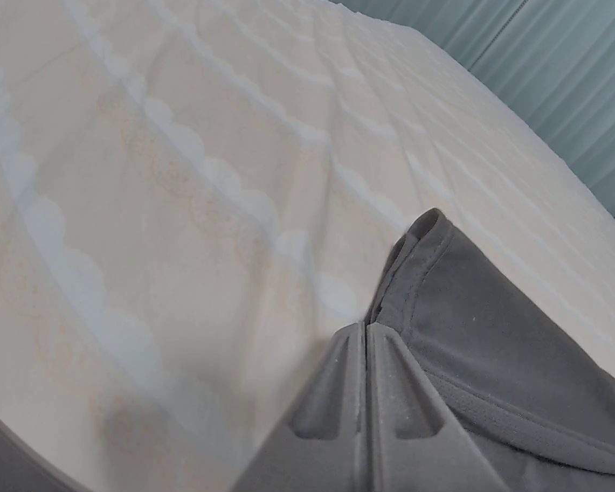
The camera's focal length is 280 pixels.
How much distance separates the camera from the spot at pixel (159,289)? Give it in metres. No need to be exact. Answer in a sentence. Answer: The spot at pixel (159,289) sits 0.10 m from the camera.
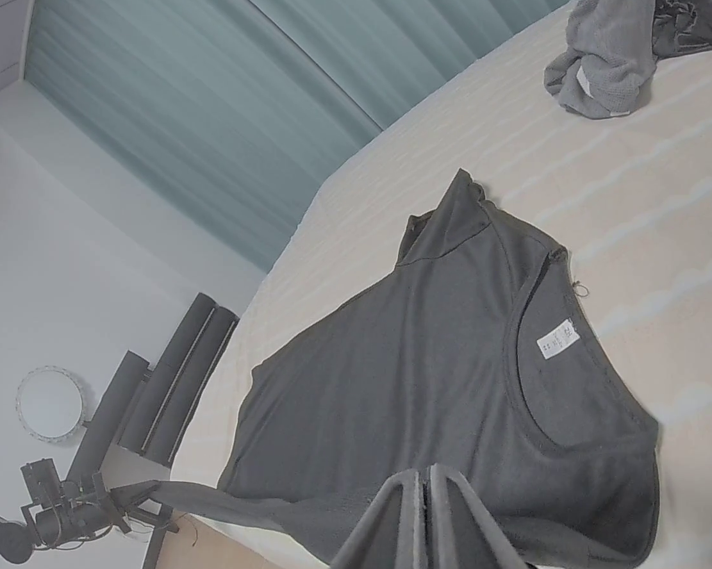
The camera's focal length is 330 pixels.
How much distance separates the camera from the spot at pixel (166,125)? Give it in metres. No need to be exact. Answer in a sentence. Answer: The spot at pixel (166,125) sits 1.87 m from the camera.
